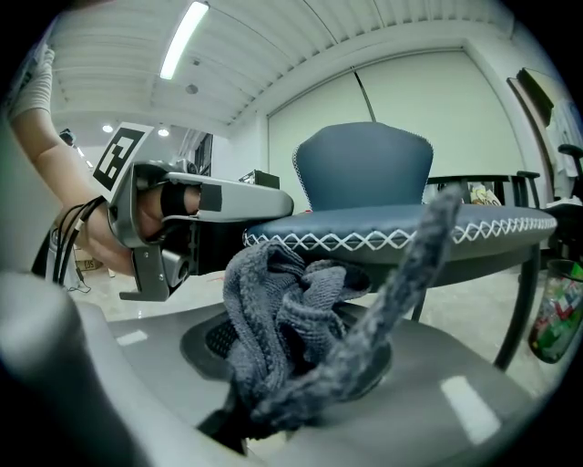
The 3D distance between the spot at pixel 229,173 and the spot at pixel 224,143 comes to 3 feet.
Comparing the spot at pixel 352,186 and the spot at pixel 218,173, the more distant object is the spot at pixel 218,173.
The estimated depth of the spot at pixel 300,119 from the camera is 6 feet.
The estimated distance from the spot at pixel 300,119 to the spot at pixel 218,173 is 9 feet.
